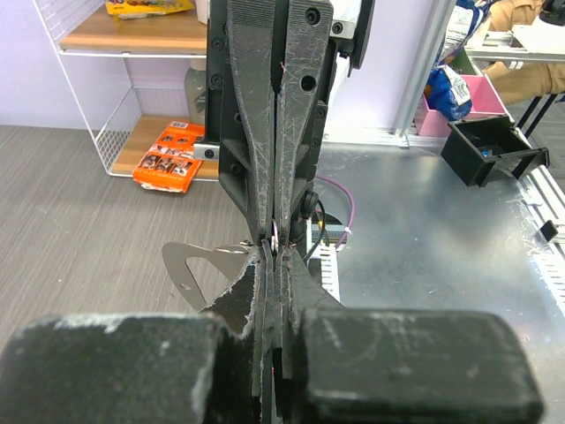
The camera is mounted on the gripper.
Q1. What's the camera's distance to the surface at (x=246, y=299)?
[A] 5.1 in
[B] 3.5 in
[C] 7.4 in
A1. [B]

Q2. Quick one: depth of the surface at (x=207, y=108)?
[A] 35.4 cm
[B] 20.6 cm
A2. [B]

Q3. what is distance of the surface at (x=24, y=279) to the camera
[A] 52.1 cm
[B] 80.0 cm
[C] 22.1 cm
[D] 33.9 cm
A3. [A]

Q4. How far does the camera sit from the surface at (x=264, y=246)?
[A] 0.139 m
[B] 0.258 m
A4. [A]

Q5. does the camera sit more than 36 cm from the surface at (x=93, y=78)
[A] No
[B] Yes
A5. [B]

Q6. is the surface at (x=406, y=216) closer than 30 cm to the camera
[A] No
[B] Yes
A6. [A]

